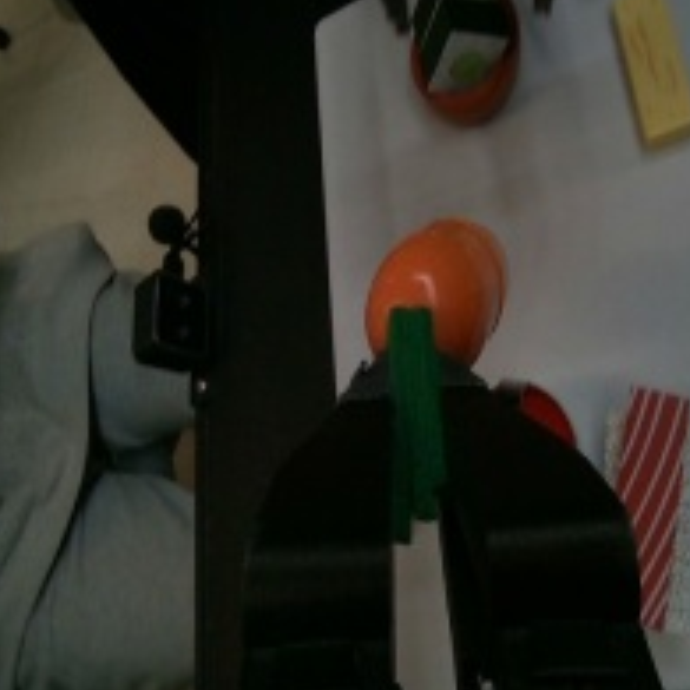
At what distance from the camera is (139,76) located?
80.4 cm

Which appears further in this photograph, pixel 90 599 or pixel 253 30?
pixel 90 599

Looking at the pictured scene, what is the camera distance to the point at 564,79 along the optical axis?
0.308m

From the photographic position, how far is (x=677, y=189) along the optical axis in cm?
26.6

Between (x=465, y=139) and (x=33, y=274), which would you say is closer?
(x=465, y=139)

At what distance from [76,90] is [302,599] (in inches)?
85.74

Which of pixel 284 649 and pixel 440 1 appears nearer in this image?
pixel 284 649

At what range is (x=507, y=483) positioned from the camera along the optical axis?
0.262ft

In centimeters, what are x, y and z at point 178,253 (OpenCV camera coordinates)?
(-12.4, -5.2, 42.1)

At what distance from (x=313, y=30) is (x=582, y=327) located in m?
0.264

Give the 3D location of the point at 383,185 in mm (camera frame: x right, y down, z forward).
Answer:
(25, -76, 351)

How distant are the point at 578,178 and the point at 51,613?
2.299 ft

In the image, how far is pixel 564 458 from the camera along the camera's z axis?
0.083 metres

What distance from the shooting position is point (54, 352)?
0.709 m

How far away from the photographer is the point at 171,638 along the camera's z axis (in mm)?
679

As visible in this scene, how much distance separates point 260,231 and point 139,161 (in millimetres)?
1438

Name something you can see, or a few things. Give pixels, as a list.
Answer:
- carrot [440, 284]

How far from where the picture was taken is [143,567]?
2.255 feet
